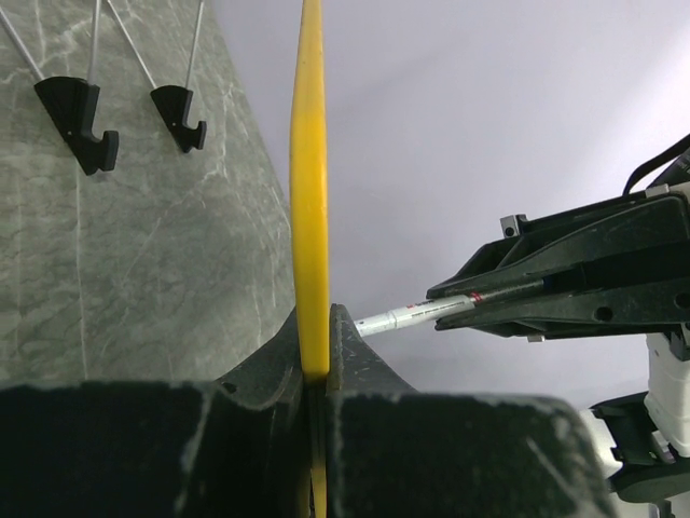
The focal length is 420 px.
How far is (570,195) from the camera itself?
0.66 m

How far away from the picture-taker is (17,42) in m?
0.30

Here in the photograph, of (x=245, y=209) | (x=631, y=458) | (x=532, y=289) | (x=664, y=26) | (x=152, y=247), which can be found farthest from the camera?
(x=664, y=26)

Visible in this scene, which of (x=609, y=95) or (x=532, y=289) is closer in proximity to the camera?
(x=532, y=289)

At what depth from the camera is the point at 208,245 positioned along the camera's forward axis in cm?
45.1

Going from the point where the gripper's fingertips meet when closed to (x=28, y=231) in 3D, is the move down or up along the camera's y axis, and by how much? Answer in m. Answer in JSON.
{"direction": "up", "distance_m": 0.037}

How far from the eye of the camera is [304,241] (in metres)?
0.07

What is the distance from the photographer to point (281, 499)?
0.07 metres

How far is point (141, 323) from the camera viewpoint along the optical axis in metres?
0.32

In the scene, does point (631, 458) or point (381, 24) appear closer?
point (631, 458)

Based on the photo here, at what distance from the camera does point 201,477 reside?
37 mm

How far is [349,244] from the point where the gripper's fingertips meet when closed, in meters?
0.60

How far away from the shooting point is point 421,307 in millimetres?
206

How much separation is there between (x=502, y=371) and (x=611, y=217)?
1.916 ft

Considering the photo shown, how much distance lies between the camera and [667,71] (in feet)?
2.00

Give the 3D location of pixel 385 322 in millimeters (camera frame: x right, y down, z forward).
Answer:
(20, 28, 199)

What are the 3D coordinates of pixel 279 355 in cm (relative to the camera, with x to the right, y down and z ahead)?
(-1.4, 2.1, 9.5)

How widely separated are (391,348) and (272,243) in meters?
0.30

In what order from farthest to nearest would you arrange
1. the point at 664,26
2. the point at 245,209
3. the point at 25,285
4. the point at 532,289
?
the point at 664,26 > the point at 245,209 > the point at 25,285 > the point at 532,289

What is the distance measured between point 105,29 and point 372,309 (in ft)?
1.79

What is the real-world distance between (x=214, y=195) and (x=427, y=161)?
0.37m

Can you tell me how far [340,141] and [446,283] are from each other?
56.2 centimetres

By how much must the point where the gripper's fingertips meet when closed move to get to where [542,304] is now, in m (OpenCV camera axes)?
(0.102, 0.003, 0.054)

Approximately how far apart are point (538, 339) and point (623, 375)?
1.862 ft

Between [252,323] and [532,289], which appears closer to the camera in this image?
[532,289]

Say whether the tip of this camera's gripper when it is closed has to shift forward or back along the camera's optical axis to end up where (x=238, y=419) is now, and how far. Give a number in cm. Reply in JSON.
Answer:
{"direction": "back", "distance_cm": 10.6}

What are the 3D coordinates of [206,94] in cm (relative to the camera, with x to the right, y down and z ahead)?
(-18.7, -22.9, 57.4)
